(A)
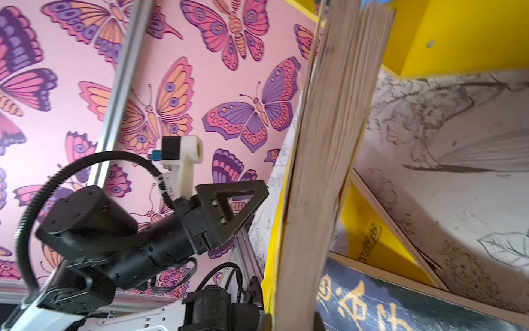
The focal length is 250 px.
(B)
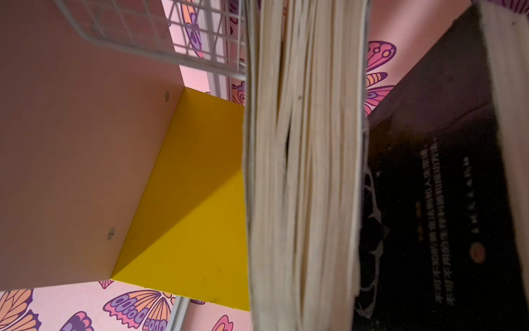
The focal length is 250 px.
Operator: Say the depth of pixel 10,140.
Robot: roughly 118 mm
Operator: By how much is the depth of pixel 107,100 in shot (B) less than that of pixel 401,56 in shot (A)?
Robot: 162 mm
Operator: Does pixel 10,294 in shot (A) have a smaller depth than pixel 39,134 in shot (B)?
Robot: no
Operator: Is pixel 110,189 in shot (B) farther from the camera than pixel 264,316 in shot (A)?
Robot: yes
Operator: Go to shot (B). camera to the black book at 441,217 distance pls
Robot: roughly 94 mm
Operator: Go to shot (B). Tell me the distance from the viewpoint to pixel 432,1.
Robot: roughly 246 mm
